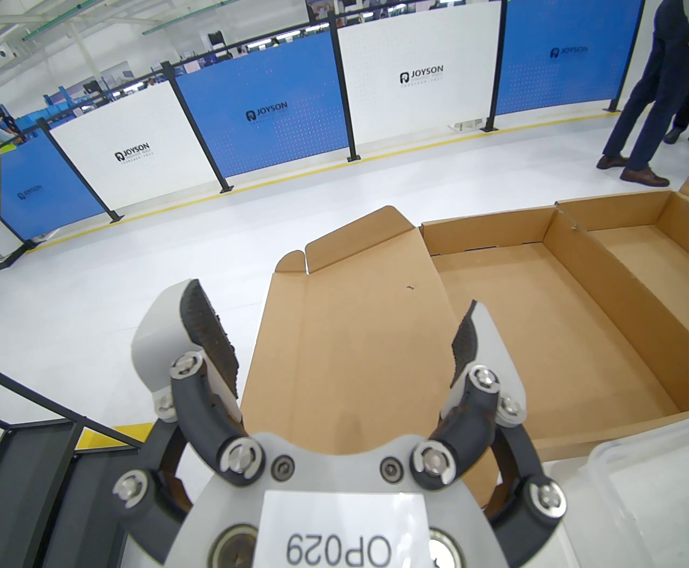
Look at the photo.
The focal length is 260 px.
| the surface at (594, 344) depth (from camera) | 288 mm |
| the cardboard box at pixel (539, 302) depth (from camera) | 345 mm |
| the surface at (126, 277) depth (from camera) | 1737 mm |
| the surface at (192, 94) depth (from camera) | 1832 mm |
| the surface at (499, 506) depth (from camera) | 65 mm |
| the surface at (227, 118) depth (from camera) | 1989 mm |
